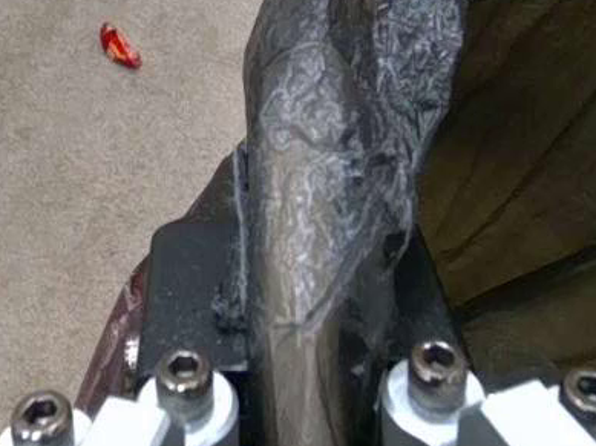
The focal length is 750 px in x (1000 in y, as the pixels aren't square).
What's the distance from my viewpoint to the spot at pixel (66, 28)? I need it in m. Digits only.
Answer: 0.885
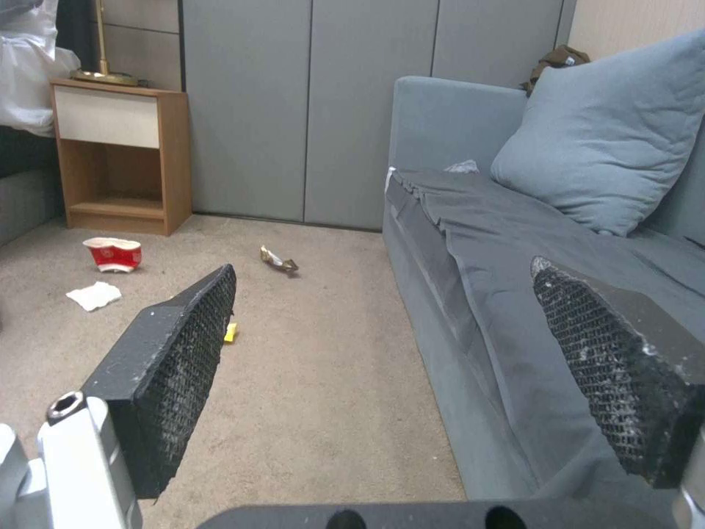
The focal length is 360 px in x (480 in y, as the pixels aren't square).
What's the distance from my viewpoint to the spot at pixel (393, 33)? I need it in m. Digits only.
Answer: 1.578
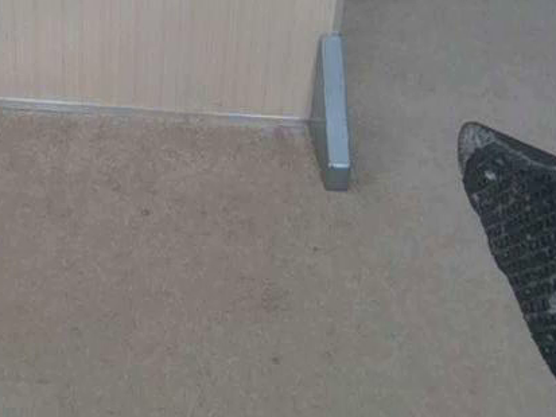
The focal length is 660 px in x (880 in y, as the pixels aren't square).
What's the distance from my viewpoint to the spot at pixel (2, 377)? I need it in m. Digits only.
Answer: 0.576
